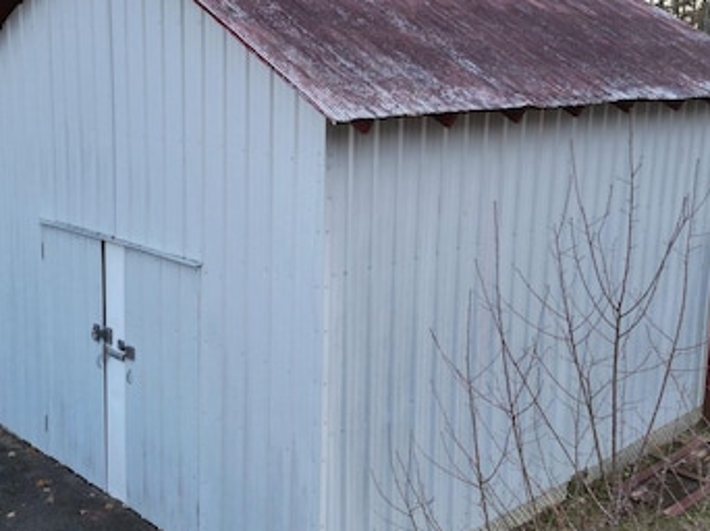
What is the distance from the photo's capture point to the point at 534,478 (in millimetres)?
6519

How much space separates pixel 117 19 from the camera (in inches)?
219

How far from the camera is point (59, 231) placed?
6.53m

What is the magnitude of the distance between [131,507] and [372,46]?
385cm

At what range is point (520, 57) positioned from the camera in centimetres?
614

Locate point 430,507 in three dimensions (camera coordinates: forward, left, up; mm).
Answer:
(5478, -473, -1535)

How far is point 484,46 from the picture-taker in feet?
19.9

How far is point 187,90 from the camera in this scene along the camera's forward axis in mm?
5158

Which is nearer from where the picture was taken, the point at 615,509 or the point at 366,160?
the point at 615,509

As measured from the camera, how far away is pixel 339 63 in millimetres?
4775

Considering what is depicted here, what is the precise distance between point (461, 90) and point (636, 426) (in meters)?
4.07

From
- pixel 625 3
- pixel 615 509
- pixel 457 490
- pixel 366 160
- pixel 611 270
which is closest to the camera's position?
pixel 615 509

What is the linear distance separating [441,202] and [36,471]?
4.17m

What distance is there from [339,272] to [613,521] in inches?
88.8

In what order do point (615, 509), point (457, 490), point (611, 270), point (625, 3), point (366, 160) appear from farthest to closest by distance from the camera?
1. point (625, 3)
2. point (611, 270)
3. point (457, 490)
4. point (366, 160)
5. point (615, 509)

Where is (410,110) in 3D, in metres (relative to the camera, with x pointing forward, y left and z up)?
(4.55, -0.30, 0.85)

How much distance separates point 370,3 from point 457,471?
11.0 ft

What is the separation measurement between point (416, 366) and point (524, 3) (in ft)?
13.1

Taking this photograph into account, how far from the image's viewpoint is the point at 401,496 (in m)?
5.27

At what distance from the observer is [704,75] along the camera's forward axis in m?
7.76

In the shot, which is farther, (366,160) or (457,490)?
(457,490)

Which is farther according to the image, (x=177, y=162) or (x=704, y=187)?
(x=704, y=187)

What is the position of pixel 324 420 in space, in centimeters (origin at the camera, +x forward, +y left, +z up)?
(477, 18, -87)
